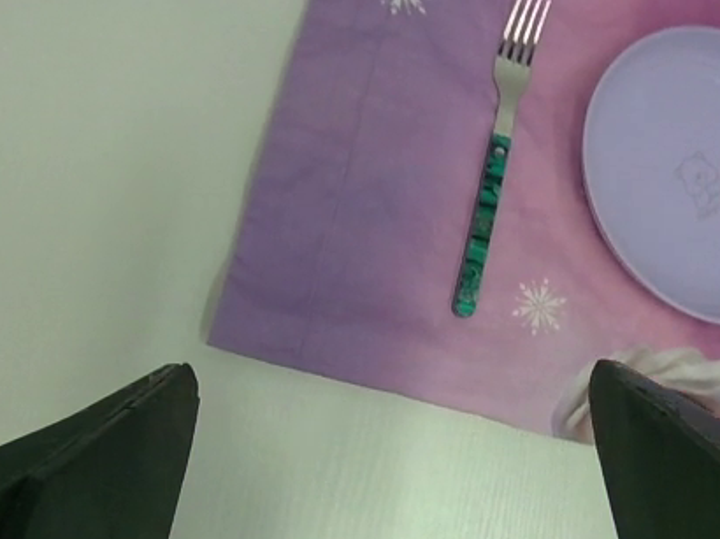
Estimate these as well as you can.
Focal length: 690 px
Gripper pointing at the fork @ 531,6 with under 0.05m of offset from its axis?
no
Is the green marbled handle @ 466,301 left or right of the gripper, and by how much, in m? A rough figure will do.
right: 0.04m
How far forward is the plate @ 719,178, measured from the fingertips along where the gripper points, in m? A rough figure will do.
0.27m
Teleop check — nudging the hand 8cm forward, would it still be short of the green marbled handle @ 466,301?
yes
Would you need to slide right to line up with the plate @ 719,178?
yes
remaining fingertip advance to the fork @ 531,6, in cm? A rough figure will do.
35cm
